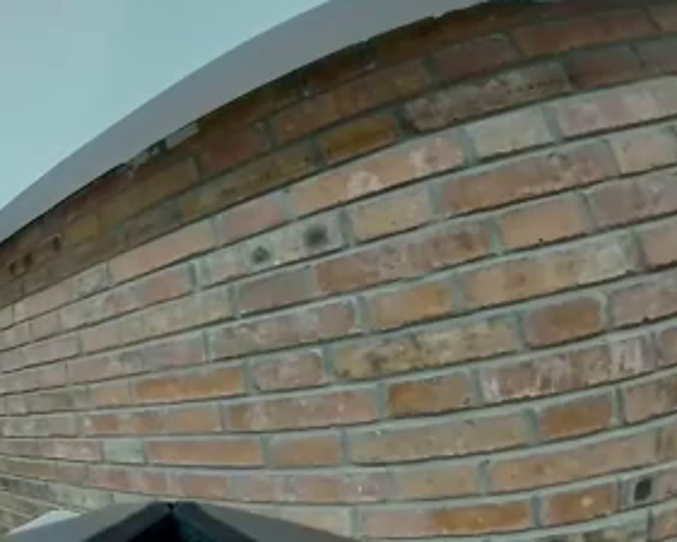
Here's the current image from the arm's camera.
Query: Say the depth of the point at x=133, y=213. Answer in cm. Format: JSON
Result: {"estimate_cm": 58.4}
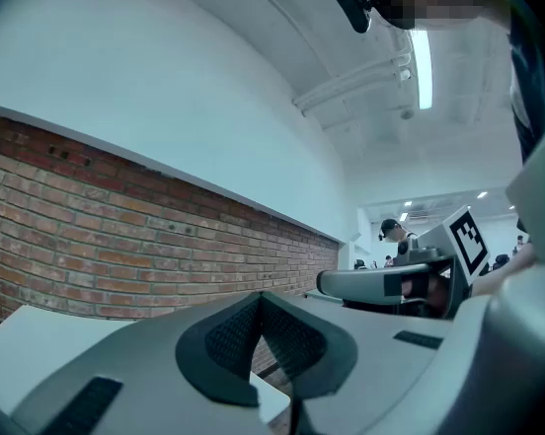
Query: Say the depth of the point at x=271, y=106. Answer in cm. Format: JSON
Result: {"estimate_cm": 110.5}
